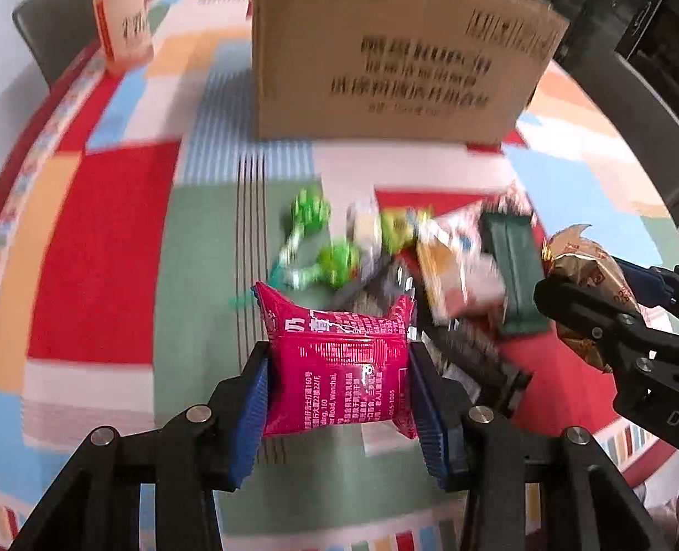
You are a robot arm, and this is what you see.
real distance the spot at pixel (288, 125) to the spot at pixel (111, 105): 0.204 m
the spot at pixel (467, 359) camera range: 0.177 m
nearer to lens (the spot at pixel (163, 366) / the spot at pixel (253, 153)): the spot at pixel (163, 366)
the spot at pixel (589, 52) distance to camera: 1.063 m
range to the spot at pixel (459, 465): 0.063 m
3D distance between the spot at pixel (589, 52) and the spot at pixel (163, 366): 1.980 m
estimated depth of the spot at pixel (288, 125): 0.236 m
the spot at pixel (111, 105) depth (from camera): 0.257 m
